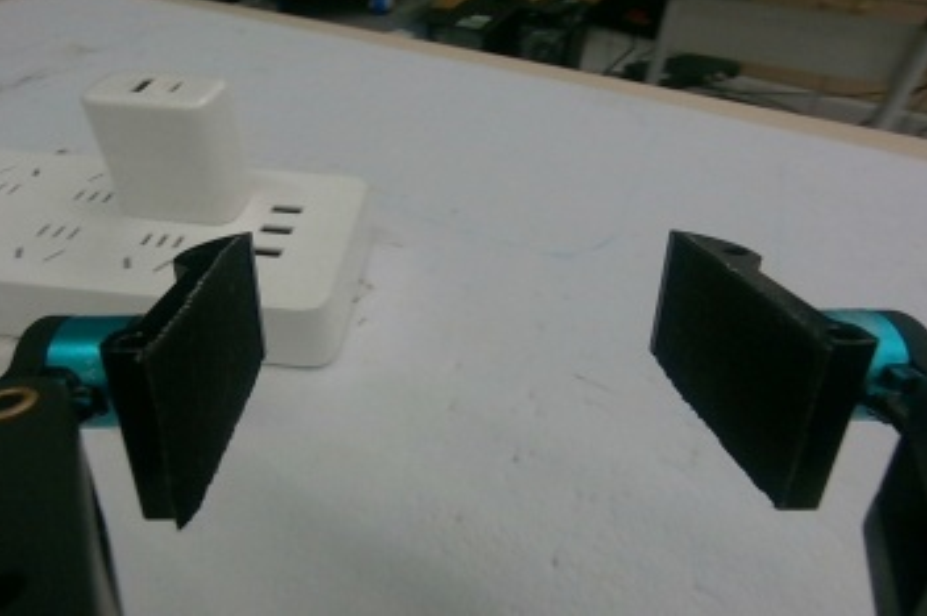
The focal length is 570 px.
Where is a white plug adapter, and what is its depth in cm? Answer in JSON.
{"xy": [159, 114], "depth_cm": 19.2}
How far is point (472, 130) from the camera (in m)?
0.352
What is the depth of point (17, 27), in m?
0.480
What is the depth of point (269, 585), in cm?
15.2
